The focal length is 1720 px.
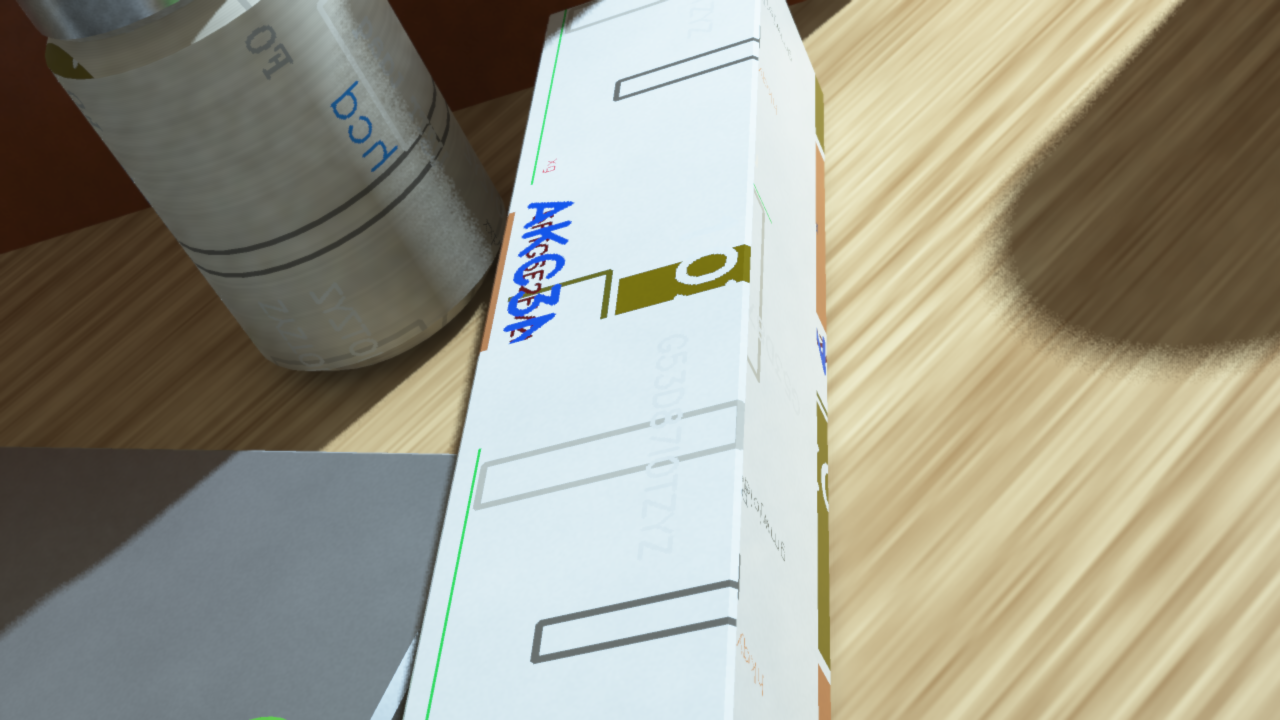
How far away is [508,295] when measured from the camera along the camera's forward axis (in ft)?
0.928

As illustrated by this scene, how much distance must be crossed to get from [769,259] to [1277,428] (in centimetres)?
8.1

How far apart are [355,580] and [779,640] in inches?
3.52

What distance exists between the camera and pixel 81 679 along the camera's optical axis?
0.981 feet

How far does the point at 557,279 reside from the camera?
281 mm

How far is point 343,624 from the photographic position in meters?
0.282

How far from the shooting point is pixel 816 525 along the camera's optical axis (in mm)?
263

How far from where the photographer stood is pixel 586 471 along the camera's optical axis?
244 mm

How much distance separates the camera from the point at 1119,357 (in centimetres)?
27.3

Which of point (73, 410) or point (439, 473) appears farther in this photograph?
point (73, 410)

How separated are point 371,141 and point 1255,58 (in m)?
0.164

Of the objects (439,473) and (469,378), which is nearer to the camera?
(439,473)

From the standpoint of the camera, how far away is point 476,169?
35.4 centimetres

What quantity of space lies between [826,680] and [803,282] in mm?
78

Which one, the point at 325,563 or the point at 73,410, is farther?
the point at 73,410

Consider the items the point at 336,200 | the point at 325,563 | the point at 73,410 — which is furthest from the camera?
the point at 73,410

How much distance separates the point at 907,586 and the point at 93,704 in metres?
0.140

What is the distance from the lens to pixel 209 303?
0.400 m

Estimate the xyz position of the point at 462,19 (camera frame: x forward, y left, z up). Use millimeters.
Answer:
(402, 41, 80)

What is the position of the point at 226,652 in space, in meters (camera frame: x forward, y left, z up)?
(0.289, 0.069, -0.049)

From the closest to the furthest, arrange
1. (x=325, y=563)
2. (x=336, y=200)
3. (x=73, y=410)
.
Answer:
(x=325, y=563) < (x=336, y=200) < (x=73, y=410)

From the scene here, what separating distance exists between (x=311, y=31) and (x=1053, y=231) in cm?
13.7

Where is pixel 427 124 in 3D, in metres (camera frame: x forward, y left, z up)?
(0.337, 0.042, 0.046)
